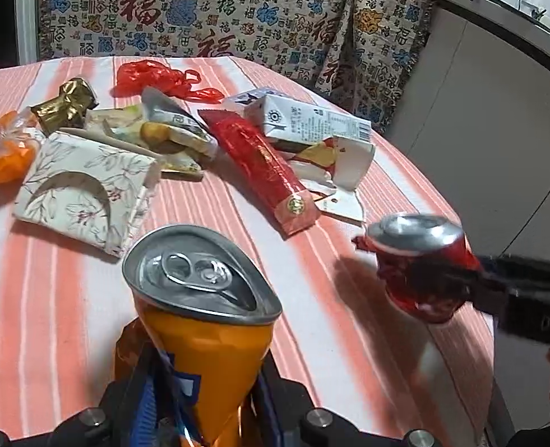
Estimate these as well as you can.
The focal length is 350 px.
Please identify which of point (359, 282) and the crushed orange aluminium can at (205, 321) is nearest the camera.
Should be the crushed orange aluminium can at (205, 321).

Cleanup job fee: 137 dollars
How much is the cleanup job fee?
137 dollars

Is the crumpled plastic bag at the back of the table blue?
No, the crumpled plastic bag at the back of the table is red.

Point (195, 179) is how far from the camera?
Approximately 26.5 cm.

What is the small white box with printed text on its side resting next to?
It is next to a long red wrapper on the striped cloth.

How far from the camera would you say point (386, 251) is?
The camera is 19.4 cm from point (386, 251).

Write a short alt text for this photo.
Robot grippers hold crushed drink cans over a striped tablecloth scattered with wrappers and other litter.

